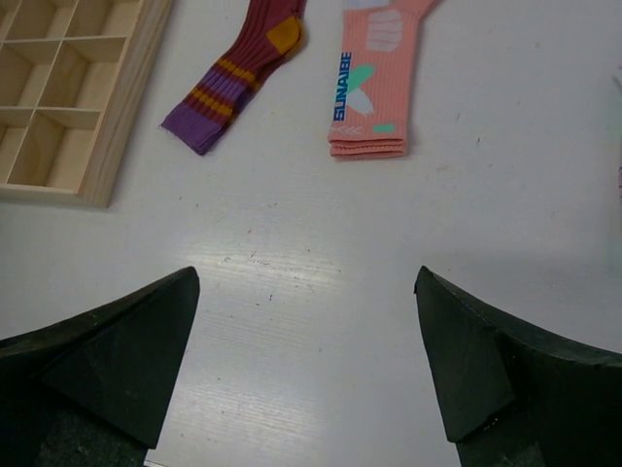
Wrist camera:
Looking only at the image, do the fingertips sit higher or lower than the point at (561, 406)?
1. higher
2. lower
1
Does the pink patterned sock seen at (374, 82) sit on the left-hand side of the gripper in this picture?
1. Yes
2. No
2
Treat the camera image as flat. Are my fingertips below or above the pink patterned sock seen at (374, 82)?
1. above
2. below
2
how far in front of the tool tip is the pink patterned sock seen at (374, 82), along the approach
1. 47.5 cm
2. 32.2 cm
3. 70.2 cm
2
